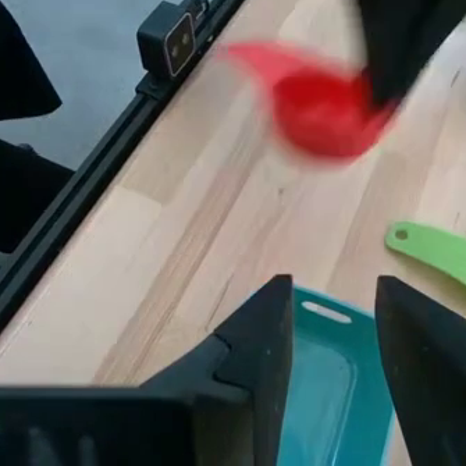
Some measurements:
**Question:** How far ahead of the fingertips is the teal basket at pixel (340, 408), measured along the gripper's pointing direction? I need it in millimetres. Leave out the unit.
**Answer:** 146

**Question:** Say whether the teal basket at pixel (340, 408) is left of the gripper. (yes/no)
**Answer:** No.

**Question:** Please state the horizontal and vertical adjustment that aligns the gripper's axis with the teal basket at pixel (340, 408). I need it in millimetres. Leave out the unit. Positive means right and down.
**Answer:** (22, 179)

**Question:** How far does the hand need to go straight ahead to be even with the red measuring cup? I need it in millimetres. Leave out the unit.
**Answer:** 125

